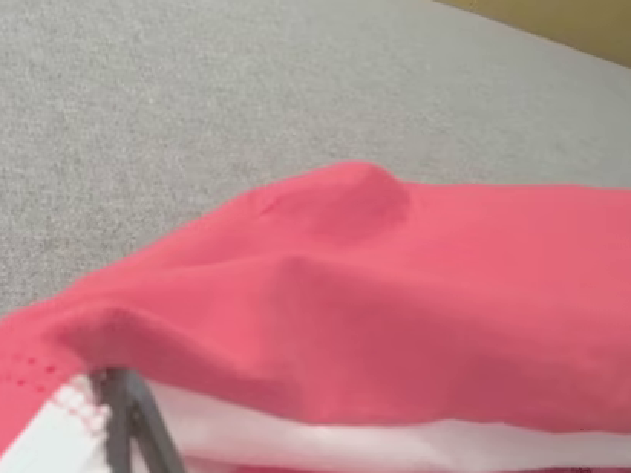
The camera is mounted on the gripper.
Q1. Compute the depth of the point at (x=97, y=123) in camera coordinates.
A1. It's 25.3 centimeters away.

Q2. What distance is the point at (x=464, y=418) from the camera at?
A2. 17.3 centimeters.

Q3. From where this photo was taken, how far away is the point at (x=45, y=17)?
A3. It's roughly 28.3 centimeters from the lens.

